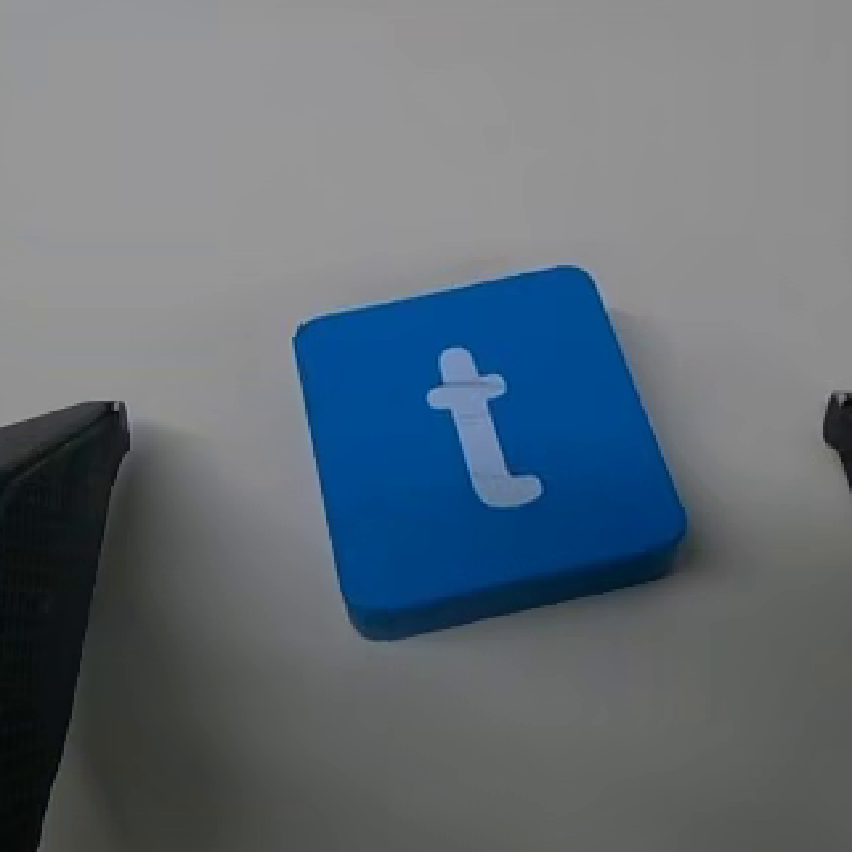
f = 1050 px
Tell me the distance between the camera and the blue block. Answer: 0.101 m
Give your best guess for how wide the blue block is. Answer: 0.032 m
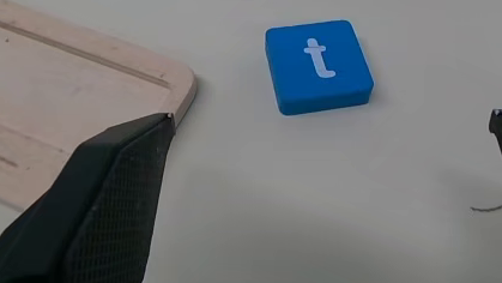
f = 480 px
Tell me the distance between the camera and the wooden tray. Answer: 0.159 m
